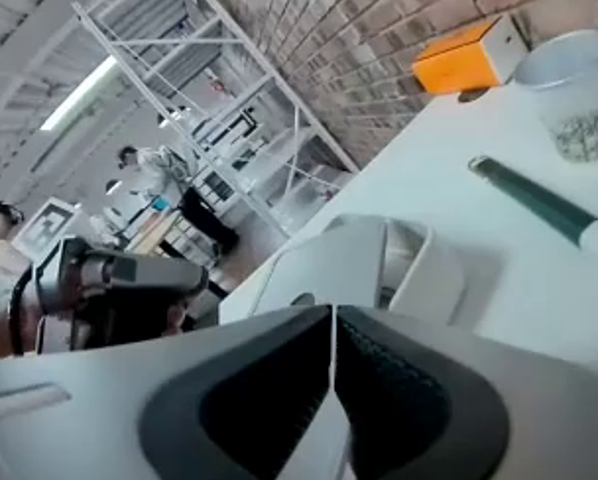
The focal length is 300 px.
Point x=473, y=46 lies at roughly 28.9 cm from the camera.
Seen from the camera, point x=227, y=233 lies further off than point x=538, y=337 by about 313.8 cm.
In this photo, of point x=553, y=136 and point x=150, y=79, the one closer to the camera is point x=553, y=136.
From the viewpoint of this photo, point x=71, y=130 is 362.0 cm away.
The depth of point x=508, y=128 is 25.6 cm.
